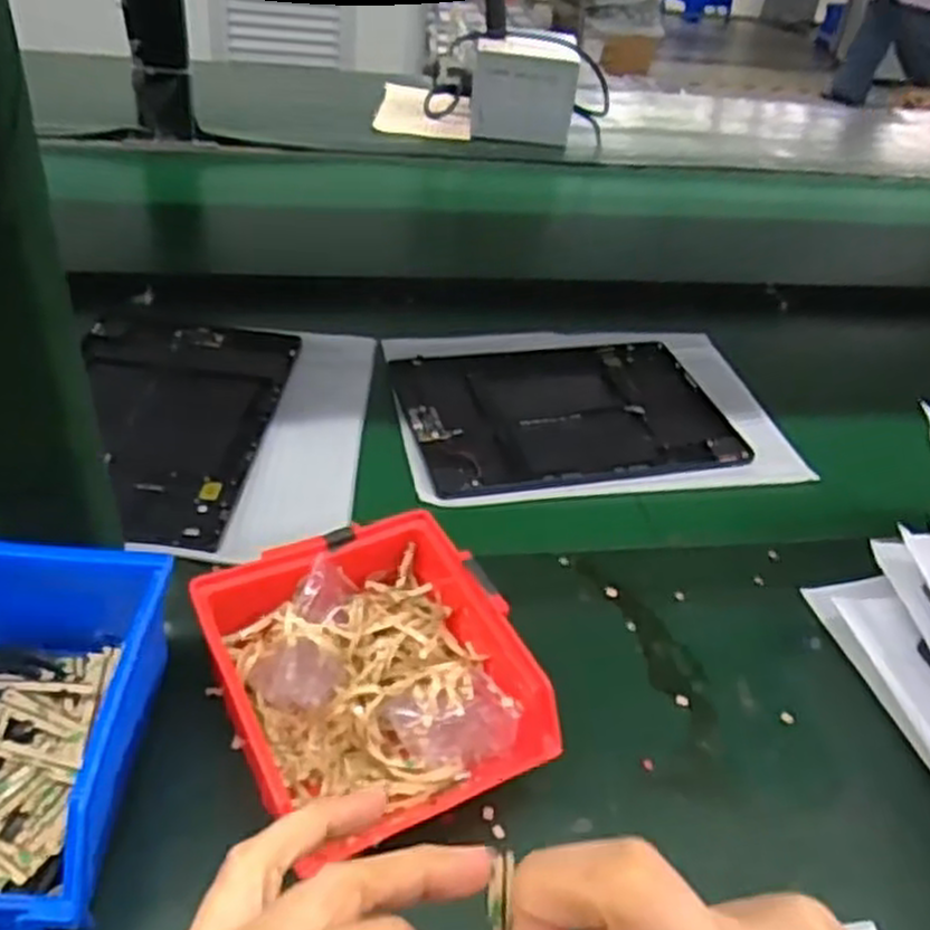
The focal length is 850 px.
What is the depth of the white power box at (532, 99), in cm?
106.8
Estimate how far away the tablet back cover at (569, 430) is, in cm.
63.3
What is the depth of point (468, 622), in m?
0.350
